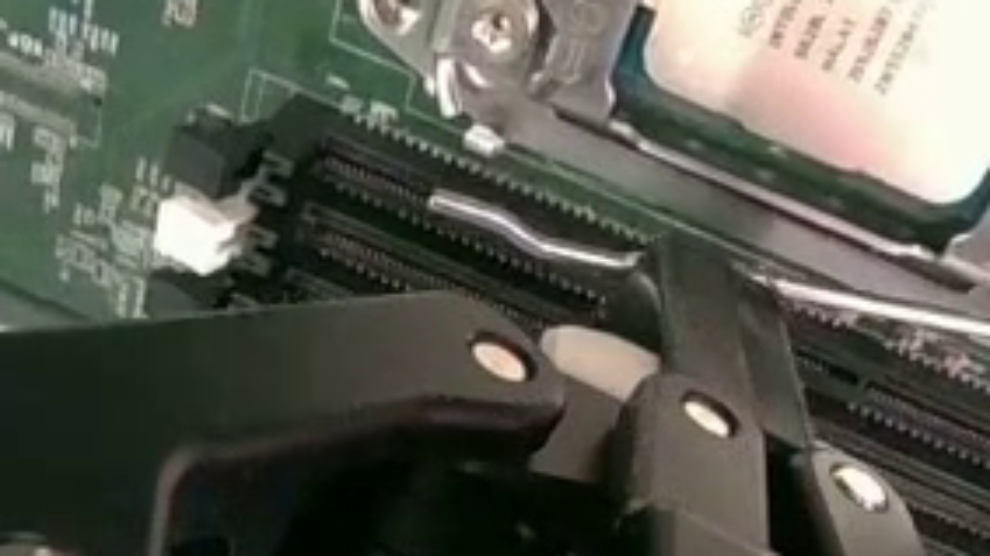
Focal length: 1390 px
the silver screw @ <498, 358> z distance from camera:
11 cm
